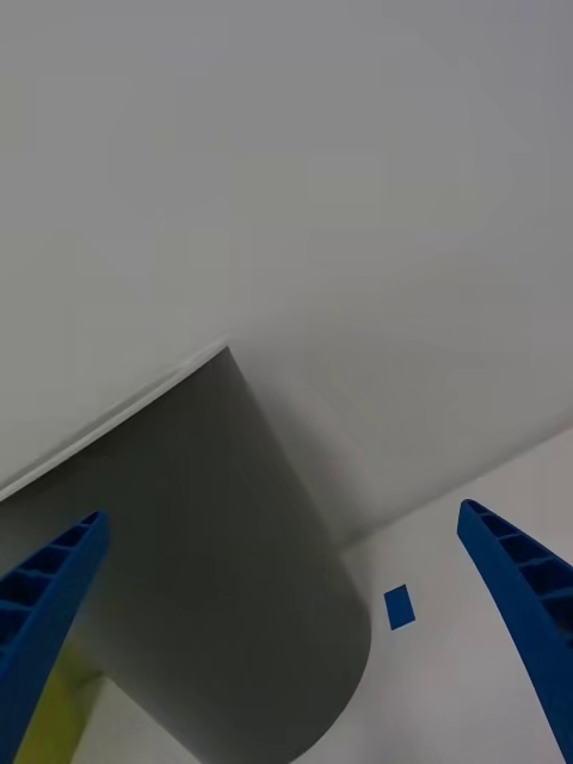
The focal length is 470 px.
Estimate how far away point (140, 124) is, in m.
0.38
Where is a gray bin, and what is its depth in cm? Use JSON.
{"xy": [203, 561], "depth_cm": 24.5}
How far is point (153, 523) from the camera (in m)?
0.23
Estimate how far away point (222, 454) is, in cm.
25.6
